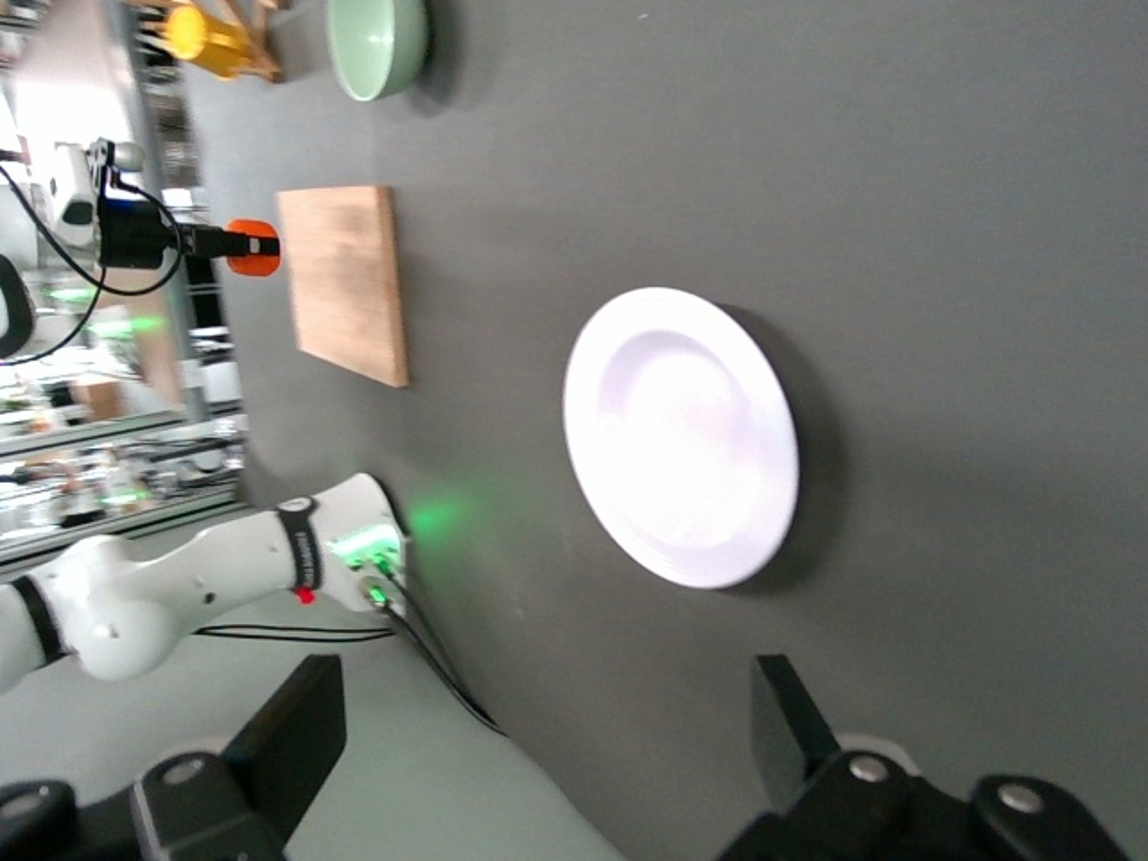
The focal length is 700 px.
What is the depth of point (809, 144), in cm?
39.9
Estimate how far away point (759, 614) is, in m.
0.507
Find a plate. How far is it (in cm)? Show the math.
Location: (682, 436)
Edges: (621, 297), (743, 582)
Size in the image = √((743 - 621)² + (582 - 297)²) = 310 px
Actual size ≈ 21.5 cm
Depth = focal length · actual size / size in the image = 700 · 21.5 / 310 = 48.5 cm
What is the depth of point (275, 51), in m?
0.940
